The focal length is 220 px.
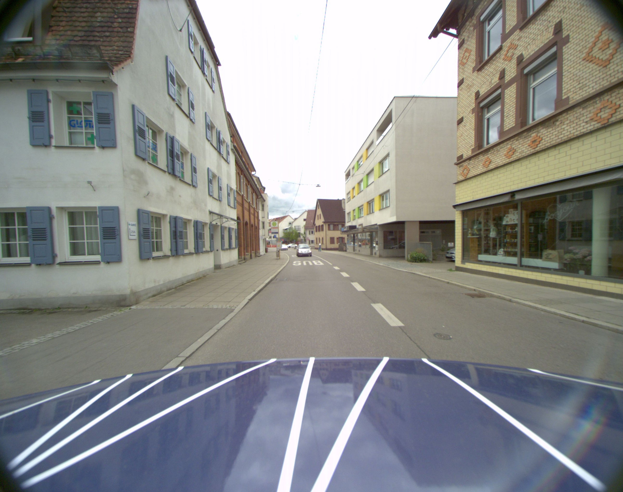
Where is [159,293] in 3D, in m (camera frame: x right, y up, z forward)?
(-4.61, -1.36, 6.59)

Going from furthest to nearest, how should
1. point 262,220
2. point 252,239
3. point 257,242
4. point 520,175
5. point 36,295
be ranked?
1. point 262,220
2. point 257,242
3. point 252,239
4. point 520,175
5. point 36,295

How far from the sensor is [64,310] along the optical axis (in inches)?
204

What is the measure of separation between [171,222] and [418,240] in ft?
53.3

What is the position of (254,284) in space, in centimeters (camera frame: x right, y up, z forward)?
(-230, -144, 869)

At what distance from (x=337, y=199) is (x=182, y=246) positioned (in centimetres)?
4370

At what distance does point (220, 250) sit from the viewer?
11.9 metres

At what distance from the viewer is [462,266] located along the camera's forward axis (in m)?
9.66

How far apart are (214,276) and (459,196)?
38.8ft

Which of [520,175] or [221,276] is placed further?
[221,276]

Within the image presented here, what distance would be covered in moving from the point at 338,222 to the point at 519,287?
128 feet

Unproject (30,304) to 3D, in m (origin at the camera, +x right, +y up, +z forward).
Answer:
(-6.62, -1.33, 5.13)

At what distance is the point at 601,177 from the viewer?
4958 mm

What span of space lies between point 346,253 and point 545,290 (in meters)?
24.1

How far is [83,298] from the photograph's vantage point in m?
5.22

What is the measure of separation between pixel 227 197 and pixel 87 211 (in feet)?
27.7

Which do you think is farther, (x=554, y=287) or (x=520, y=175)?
(x=520, y=175)

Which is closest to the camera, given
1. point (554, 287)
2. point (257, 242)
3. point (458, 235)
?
point (554, 287)

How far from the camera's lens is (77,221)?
18.1 feet

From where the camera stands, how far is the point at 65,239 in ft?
17.5

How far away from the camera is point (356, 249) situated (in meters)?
29.9

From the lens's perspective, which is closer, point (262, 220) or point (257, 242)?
point (257, 242)

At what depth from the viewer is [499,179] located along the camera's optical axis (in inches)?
304
